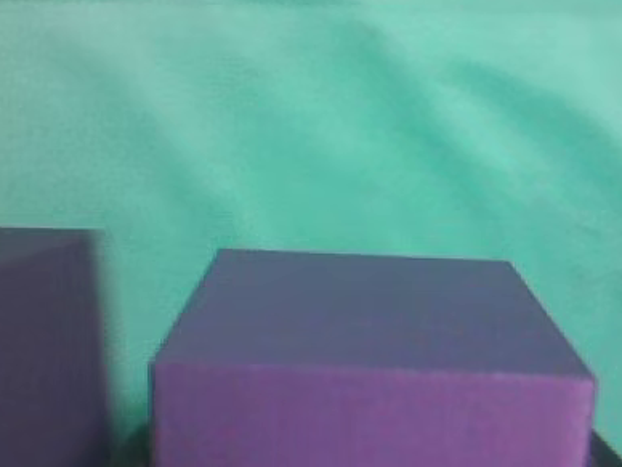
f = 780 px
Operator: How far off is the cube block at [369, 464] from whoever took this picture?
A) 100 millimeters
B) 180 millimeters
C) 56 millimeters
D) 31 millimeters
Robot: A
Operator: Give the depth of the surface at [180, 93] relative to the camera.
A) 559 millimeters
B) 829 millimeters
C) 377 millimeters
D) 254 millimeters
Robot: D
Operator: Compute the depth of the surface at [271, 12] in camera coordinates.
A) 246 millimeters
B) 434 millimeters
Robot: A
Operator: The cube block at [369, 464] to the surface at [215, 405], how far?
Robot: 21 millimeters
